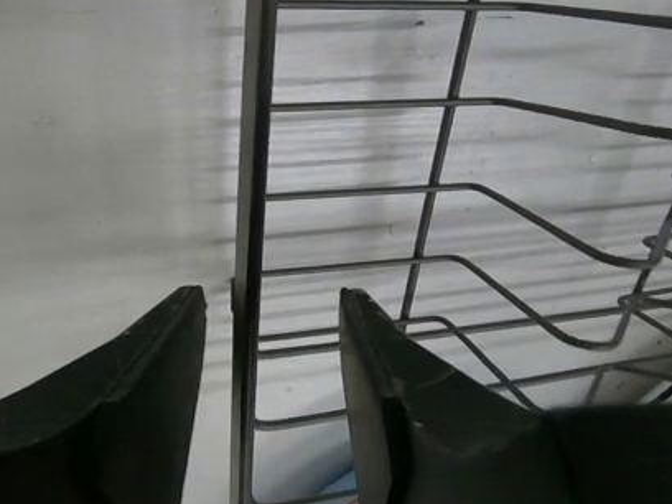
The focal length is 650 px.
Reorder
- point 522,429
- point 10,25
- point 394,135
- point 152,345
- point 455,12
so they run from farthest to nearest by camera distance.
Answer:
1. point 394,135
2. point 455,12
3. point 10,25
4. point 152,345
5. point 522,429

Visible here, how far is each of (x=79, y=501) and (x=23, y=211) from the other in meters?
0.159

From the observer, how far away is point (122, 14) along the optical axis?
174 millimetres

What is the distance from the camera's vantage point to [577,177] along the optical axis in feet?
0.880

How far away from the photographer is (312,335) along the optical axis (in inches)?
10.85

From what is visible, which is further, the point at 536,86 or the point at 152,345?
the point at 536,86

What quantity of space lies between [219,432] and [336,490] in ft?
0.269

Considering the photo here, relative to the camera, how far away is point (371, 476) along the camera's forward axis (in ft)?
0.294

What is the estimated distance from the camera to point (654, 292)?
13.03 inches

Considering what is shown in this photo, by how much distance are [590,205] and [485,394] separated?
0.217 m

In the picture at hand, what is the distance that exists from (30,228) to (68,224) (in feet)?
0.039

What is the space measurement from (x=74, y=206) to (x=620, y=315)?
0.269 metres

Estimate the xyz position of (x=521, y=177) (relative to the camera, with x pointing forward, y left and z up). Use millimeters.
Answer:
(259, -73, 30)

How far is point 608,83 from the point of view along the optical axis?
24.3 centimetres

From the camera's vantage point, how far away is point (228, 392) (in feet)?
0.926

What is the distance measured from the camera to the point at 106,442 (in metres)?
0.074

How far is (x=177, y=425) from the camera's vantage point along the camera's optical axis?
11.5 cm

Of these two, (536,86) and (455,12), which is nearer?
(455,12)

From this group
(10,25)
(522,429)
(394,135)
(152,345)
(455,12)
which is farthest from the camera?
(394,135)

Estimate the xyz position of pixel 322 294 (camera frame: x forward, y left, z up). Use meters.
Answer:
(0.264, 0.006, -0.017)

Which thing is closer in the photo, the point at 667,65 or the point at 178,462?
the point at 178,462

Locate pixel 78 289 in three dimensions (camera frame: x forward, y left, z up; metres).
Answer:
(0.225, 0.092, -0.013)

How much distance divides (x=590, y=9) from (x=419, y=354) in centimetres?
17.2
